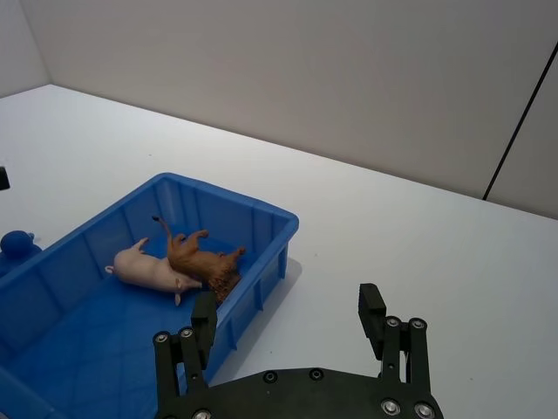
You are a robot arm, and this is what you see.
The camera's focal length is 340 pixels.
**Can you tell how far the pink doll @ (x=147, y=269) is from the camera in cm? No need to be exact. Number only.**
34

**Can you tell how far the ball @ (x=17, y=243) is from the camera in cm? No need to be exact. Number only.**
35

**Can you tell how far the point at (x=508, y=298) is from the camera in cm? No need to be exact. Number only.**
35

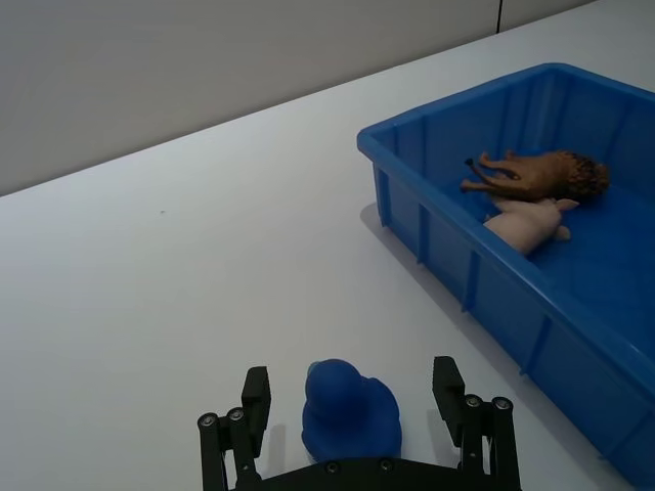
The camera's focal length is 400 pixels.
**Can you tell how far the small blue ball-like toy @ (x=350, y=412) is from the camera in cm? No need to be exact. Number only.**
17

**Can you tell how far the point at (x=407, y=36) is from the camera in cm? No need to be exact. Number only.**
52

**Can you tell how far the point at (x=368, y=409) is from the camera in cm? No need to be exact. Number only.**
18

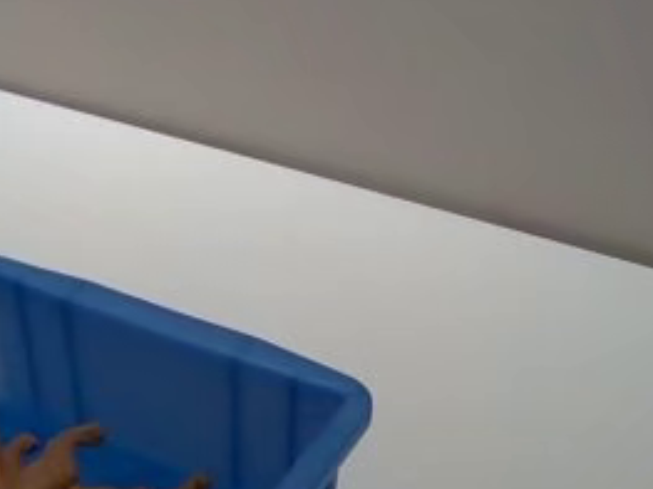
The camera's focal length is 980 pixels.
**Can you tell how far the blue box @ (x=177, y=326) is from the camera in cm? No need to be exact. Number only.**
35

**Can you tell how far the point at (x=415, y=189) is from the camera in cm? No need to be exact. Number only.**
58

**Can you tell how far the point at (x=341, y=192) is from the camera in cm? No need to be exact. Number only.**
58

